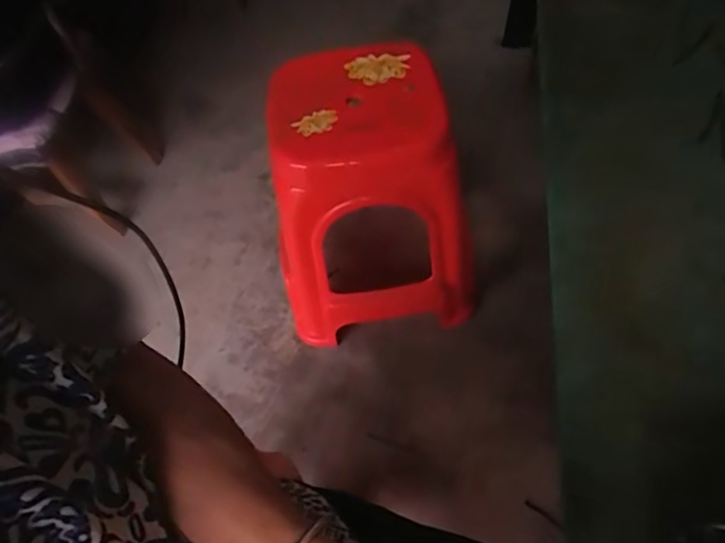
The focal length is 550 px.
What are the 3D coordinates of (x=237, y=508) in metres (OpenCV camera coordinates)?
(-0.067, 0.128, 0.294)

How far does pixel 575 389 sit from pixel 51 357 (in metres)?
0.390

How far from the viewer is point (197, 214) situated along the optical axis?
4.749ft

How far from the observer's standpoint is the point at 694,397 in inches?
17.13

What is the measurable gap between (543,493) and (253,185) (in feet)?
3.186

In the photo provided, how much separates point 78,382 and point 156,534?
0.100m

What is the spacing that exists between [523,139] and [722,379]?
0.679m

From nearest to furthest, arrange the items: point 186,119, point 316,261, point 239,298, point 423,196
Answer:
point 423,196, point 316,261, point 239,298, point 186,119

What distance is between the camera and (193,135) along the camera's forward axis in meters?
1.642

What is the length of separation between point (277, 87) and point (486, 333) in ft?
2.046

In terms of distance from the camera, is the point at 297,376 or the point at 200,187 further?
the point at 200,187

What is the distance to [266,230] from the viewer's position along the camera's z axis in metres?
1.331

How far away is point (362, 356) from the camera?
110.3 cm

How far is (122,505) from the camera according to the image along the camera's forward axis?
284 millimetres

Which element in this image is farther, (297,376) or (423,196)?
(297,376)

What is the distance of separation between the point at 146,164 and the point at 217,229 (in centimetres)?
35.3

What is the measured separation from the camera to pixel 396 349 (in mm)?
1103

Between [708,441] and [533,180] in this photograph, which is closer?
[708,441]

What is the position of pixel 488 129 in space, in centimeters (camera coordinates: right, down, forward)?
(26.9, -30.2, 116.6)

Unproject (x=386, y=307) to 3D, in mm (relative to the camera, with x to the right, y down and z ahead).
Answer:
(45, 68, 1036)

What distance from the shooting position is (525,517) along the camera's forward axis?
36.38 inches

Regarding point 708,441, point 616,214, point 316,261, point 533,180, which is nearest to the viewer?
point 708,441

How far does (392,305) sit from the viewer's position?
103.0cm
